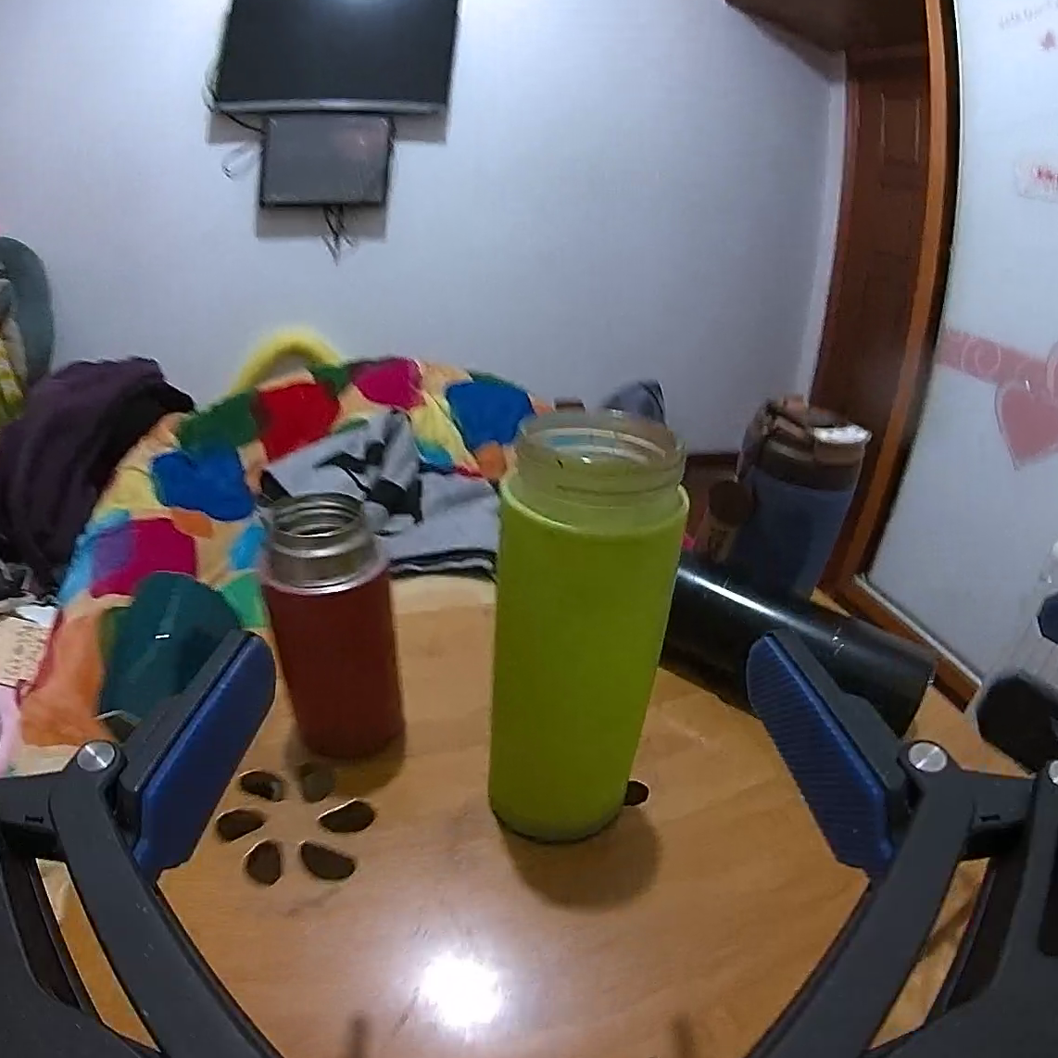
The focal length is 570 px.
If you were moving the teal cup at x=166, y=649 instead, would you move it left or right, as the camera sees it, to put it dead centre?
right
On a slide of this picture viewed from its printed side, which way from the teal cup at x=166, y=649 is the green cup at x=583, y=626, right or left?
right
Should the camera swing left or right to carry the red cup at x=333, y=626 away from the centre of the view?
right
